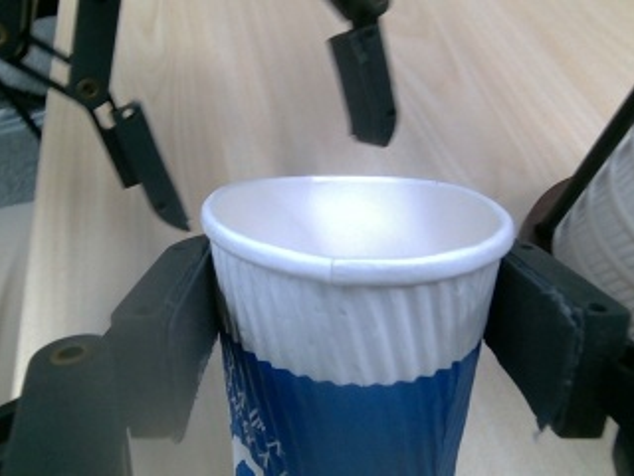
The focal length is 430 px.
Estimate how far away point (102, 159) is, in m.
0.252
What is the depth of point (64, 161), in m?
0.254
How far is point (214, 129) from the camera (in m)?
0.258
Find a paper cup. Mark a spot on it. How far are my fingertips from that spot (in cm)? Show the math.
Where the fingertips would meet: pixel (342, 262), depth ≈ 11.2 cm
Paper cup: pixel (355, 298), depth ≈ 6.6 cm
Ahead = object depth − fingertip depth = 6.6 − 11.2 = -4.6 cm
Right of the fingertips ≈ -0.2 cm
Down from the fingertips ≈ 0.3 cm
Total distance = √(ahead² + right² + down²) = √((-4.6)² + (-0.2)² + 0.3²) = 4.6 cm
